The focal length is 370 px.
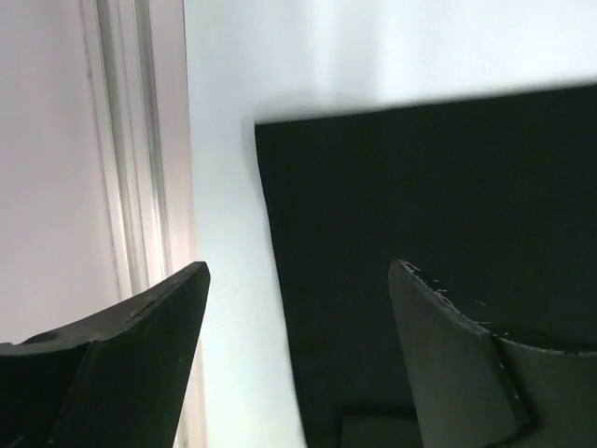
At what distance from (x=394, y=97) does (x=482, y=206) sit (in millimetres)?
83

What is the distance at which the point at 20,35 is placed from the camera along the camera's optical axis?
0.606 feet

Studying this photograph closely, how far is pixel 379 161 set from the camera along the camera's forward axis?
8.20 inches

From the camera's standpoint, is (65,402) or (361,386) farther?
(361,386)

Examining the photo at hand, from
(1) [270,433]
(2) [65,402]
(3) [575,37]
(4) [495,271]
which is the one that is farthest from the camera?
(1) [270,433]

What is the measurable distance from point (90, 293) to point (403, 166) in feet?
0.739

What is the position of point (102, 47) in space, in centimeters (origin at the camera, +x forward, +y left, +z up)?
(22.6, 12.7, 11.2)

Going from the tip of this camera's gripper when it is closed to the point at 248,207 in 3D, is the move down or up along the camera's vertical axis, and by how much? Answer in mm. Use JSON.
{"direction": "up", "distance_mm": 28}

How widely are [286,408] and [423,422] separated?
178 millimetres

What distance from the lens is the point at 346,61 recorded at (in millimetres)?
195

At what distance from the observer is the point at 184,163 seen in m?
0.222

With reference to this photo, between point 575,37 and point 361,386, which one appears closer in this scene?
point 575,37

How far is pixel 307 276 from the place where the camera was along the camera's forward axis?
0.756ft

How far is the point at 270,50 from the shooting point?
19.5cm

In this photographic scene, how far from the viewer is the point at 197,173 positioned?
21.6 cm

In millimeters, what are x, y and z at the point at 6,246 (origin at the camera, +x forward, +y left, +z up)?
(191, 158, -12)

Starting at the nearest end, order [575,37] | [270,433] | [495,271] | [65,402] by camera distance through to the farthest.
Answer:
[65,402] → [575,37] → [495,271] → [270,433]

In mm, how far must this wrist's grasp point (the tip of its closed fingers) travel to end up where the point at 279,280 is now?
86

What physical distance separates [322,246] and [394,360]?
96mm

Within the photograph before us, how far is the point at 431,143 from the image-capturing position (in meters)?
0.204

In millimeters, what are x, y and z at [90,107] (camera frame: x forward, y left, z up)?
(236, 139, 77)

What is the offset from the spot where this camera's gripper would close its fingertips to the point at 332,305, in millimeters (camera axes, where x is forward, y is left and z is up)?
(86, -21, -35)

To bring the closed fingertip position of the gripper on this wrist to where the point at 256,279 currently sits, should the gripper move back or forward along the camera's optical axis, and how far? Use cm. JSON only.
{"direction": "forward", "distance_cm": 8.4}

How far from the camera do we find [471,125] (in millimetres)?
201

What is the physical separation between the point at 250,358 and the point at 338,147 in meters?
0.156

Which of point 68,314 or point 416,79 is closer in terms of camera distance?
point 416,79

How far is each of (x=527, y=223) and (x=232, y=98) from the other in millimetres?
188
